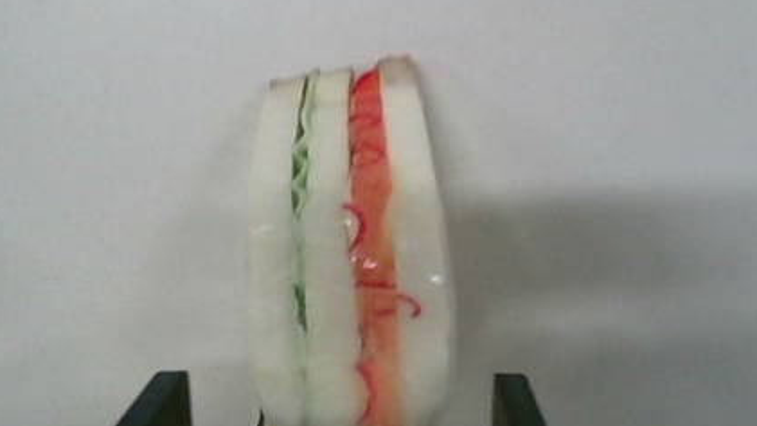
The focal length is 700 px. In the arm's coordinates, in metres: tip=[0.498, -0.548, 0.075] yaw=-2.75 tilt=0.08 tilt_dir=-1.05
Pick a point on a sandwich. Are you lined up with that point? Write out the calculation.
Sandwich: at (353, 329)
Spot straight below the gripper: (345, 397)
Gap right in the picture: about 0.002 m
Gap up in the picture: about 0.019 m
Picture right, in the arm's axes = (cos(yaw), sin(yaw)) = (cos(-2.75), sin(-2.75)) = (-0.924, -0.382)
Picture up, in the arm's axes = (-sin(yaw), cos(yaw)) = (0.382, -0.924)
Move = gap right * picture right + gap up * picture up = 0.002 * (-0.924, -0.382) + 0.019 * (0.382, -0.924) = (0.005, -0.018) m
Goal = tip + move = (0.498, -0.548) + (0.005, -0.018) = (0.503, -0.566) m
Distance to move = sqrt(0.005^2 + (-0.018)^2) = 0.019 m
Lined up (within 0.02 m)? 0.019 < 0.02, so yes
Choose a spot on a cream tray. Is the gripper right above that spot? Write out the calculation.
Cream tray: at (682, 24)
Spot straight below the gripper: (345, 397)
Gap right in the picture: about 0.104 m
Gap up in the picture: about 0.094 m
Picture right, in the arm's axes = (cos(yaw), sin(yaw)) = (cos(-2.75), sin(-2.75)) = (-0.924, -0.382)
Picture up, in the arm's axes = (-sin(yaw), cos(yaw)) = (0.382, -0.924)
Move = gap right * picture right + gap up * picture up = 0.104 * (-0.924, -0.382) + 0.094 * (0.382, -0.924) = (-0.060, -0.127) m
Goal = tip + move = (0.498, -0.548) + (-0.060, -0.127) = (0.438, -0.675) m
Distance to move = sqrt((-0.060)^2 + (-0.127)^2) = 0.140 m
Lined up (within 0.02 m)? 0.140 >= 0.02, so no
